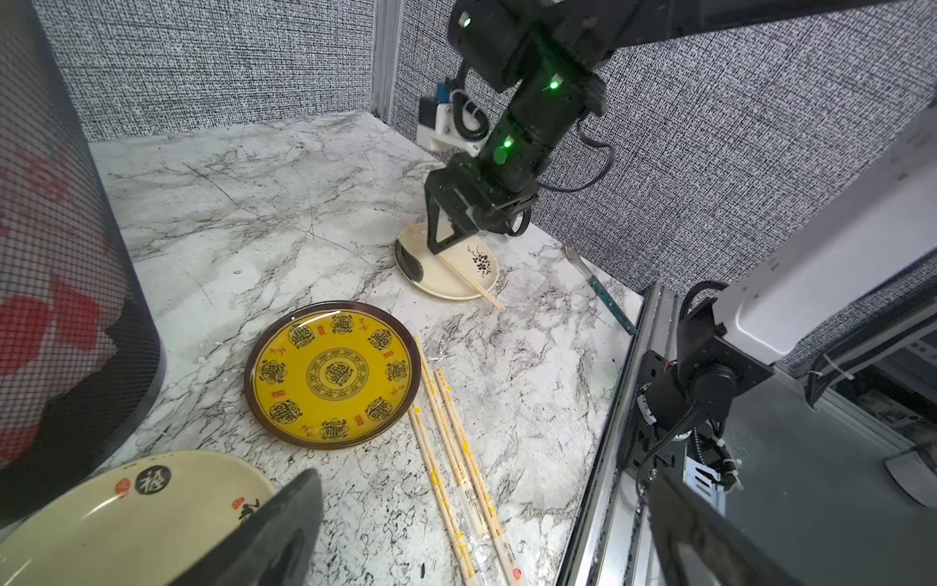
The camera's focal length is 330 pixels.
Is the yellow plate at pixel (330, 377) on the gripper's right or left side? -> left
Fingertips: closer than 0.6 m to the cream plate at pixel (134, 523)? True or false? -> true
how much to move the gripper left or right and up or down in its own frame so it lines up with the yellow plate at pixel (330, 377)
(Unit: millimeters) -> left 138, down 110
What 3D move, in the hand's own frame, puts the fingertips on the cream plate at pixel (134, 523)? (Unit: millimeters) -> left 215, down 121, forward 61
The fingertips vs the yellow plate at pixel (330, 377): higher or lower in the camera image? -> lower
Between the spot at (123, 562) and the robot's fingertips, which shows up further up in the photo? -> the robot's fingertips
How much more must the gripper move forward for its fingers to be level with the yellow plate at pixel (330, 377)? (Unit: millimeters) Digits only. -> 178
